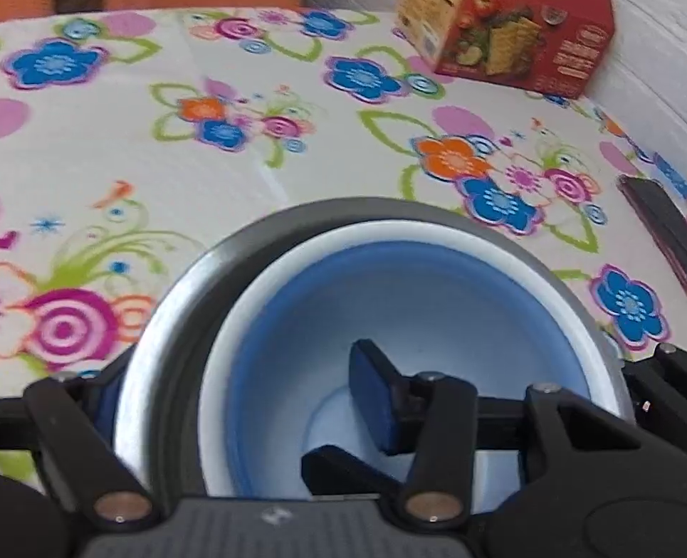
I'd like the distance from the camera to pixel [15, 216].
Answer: About 267 mm
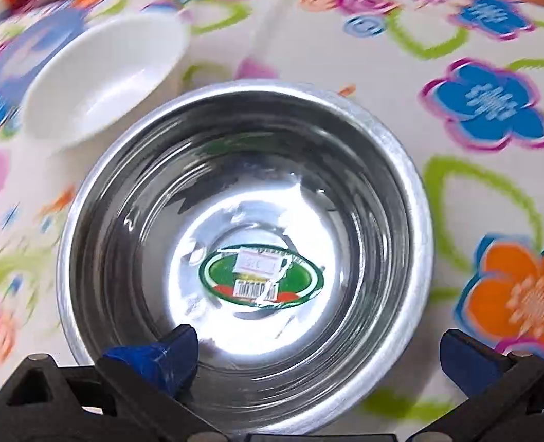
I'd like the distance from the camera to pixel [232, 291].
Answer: About 146 mm
